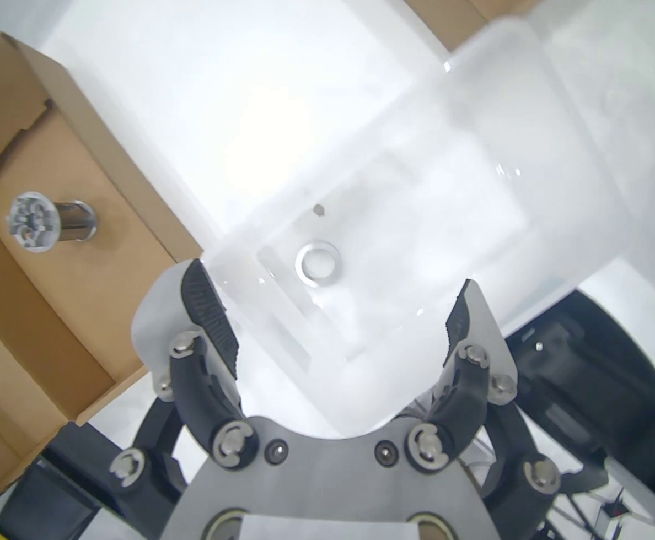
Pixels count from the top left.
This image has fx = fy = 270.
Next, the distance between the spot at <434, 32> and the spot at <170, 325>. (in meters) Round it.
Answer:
Roughly 0.33 m.
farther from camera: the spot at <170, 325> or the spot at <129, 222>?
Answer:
The spot at <129, 222>.
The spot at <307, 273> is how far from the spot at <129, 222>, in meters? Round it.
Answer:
Roughly 0.20 m.
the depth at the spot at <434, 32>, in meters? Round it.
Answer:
Roughly 0.24 m.
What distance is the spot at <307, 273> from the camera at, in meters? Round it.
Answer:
Roughly 0.29 m.
